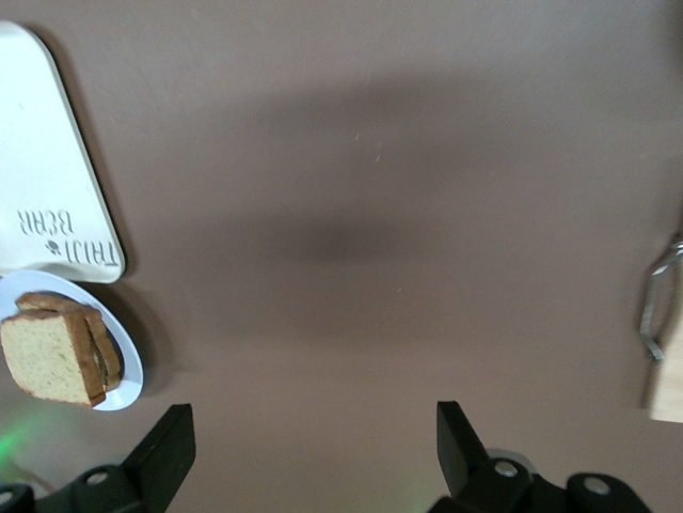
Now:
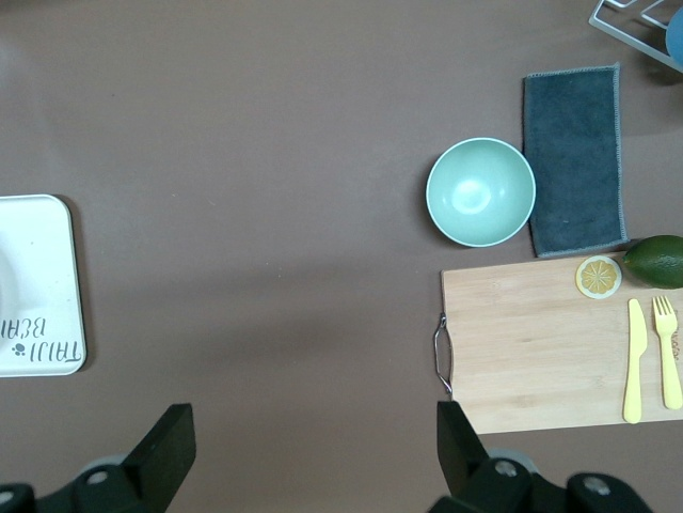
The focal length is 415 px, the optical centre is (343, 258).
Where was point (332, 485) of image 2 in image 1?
hidden
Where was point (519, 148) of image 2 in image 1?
out of view
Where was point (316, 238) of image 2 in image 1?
[447, 89]
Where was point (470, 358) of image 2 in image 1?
out of view
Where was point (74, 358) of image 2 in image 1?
[113, 262]
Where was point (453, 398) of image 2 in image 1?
[661, 367]
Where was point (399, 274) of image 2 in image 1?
[605, 158]
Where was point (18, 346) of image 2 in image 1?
[51, 244]
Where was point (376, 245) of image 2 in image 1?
[567, 100]
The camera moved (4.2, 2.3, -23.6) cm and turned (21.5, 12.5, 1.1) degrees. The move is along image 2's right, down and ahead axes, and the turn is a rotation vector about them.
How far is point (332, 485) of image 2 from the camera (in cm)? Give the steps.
In image 1: hidden, so can't triangulate
Depth ~ 60.9 cm
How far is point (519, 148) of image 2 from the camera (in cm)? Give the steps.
In image 1: out of view, so can't triangulate
Depth ~ 54.7 cm
